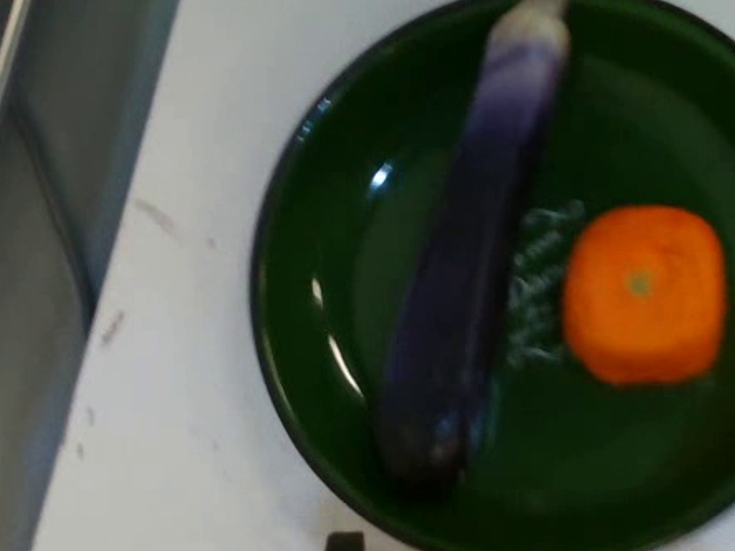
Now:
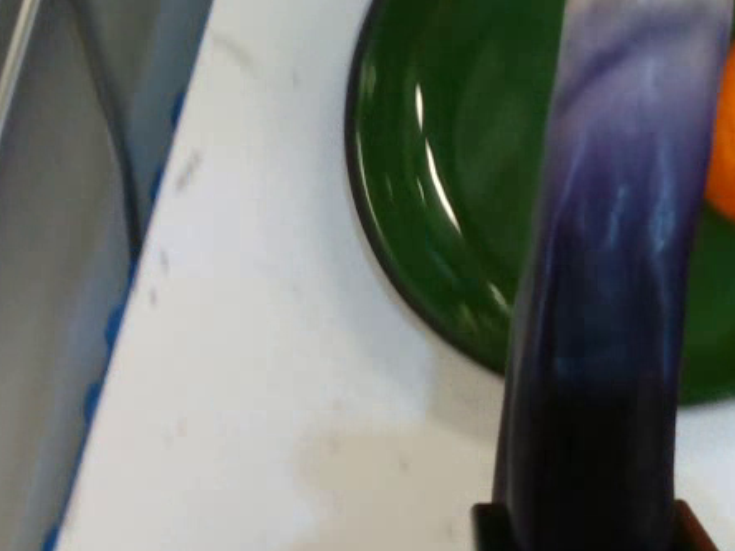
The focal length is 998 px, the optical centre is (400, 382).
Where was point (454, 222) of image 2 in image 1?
[352, 380]
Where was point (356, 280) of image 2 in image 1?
[264, 433]
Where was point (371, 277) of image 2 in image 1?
[278, 430]
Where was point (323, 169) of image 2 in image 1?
[235, 327]
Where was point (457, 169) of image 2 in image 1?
[357, 329]
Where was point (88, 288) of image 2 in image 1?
[57, 408]
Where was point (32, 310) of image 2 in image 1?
out of view
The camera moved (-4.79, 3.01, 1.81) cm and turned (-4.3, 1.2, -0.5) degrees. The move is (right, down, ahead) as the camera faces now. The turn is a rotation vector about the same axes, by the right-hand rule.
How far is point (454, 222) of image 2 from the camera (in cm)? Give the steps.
Match in image 1: (352, 380)
Lens distortion: small
With the camera's turn undone = (352, 380) rotated by (4.3, -1.2, 0.5) degrees = (331, 304)
Parallax in x = 331 - 454 = -123 px
Pixels from centre = 331 - 400 = -69 px
Depth = (focal length · move right - pixels from centre · move ahead) / parallax = (998 · (-4.79) - (-69) · 1.81) / (-123) = (-4780.42 - (-124.89)) / (-123) = -4655.53 / (-123) = 37.8 cm
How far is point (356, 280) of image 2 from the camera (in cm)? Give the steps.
Match in image 1: (264, 433)
Lens distortion: small
With the camera's turn undone = (264, 433) rotated by (4.3, -1.2, 0.5) degrees = (243, 357)
Parallax in x = 243 - 356 = -113 px
Pixels from centre = 243 - 400 = -157 px
Depth = (focal length · move right - pixels from centre · move ahead) / parallax = (998 · (-4.79) - (-157) · 1.81) / (-113) = (-4780.42 - (-284.17)) / (-113) = -4496.25 / (-113) = 39.8 cm
